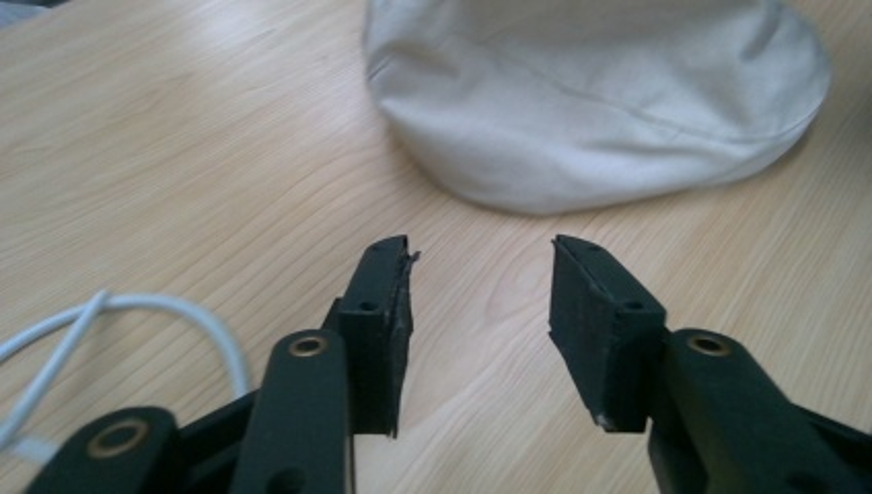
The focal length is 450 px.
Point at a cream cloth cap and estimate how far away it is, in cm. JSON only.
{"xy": [597, 93], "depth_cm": 21.6}
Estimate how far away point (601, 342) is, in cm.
7.8
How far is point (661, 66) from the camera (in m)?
0.22
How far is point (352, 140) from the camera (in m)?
0.26
